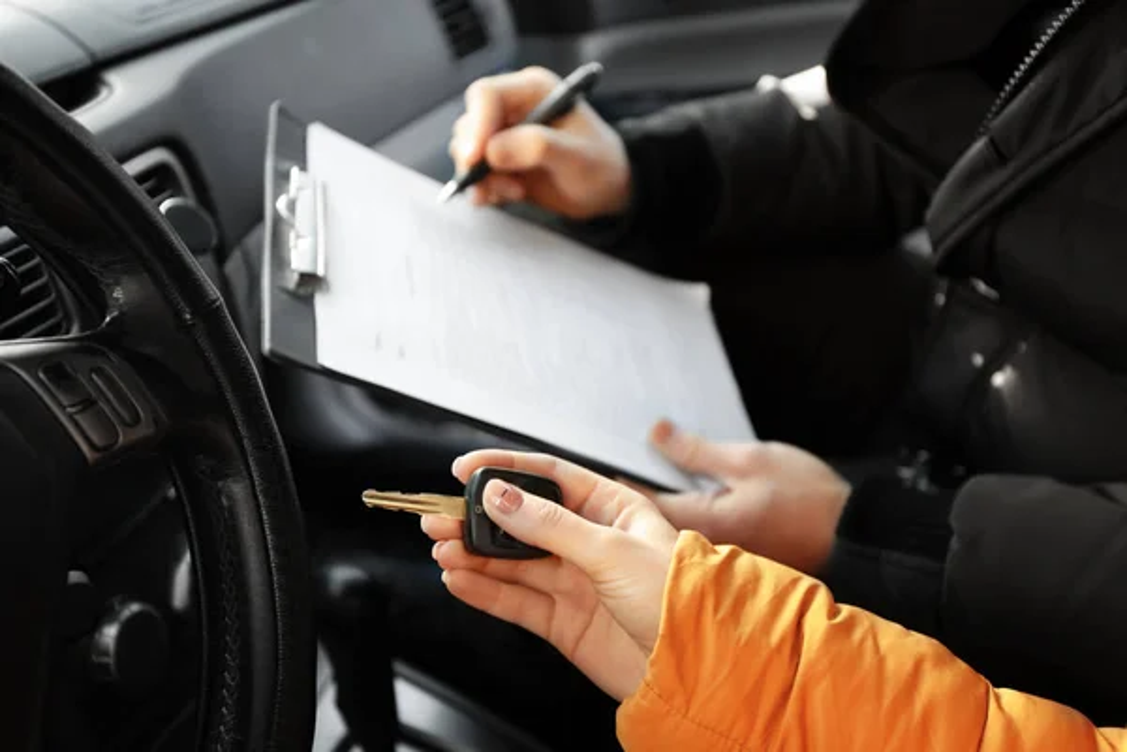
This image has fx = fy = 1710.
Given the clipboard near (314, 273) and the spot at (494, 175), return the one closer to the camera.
the clipboard near (314, 273)
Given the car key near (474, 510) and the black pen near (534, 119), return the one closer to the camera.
the car key
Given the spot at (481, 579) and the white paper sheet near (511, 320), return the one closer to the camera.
the spot at (481, 579)
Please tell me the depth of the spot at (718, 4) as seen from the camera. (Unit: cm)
131.5cm
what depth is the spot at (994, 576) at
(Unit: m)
0.837m
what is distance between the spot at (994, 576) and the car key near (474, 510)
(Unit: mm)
272mm
